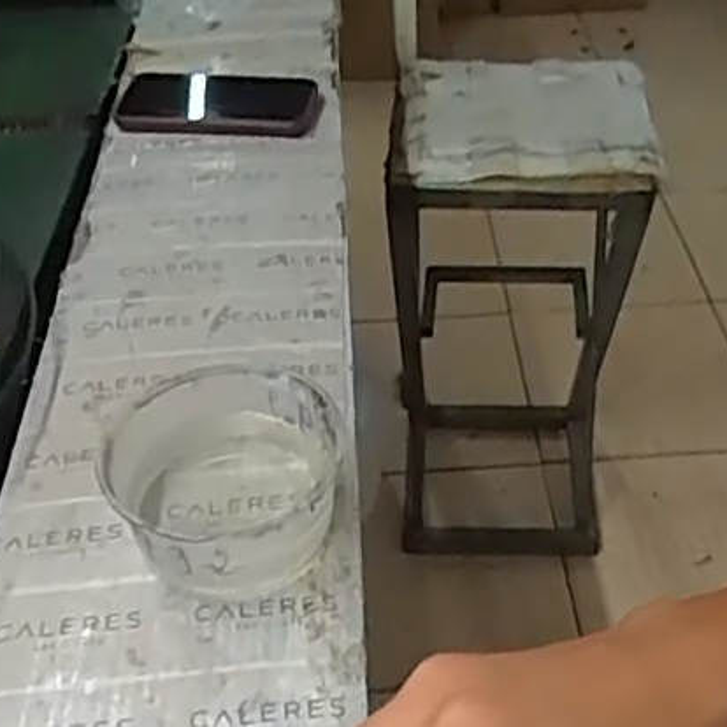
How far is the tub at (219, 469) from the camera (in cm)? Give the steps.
Edge pixels: (96, 467), (340, 466)
True size: about 12.5 cm
Apparent size = sqrt((340 - 96)^2 + (467 - 466)^2) = 244 px
Focal length: about 1020 px
Depth = focal length * true size / apparent size = 1020 * 12.5 / 244 = 52.3 cm
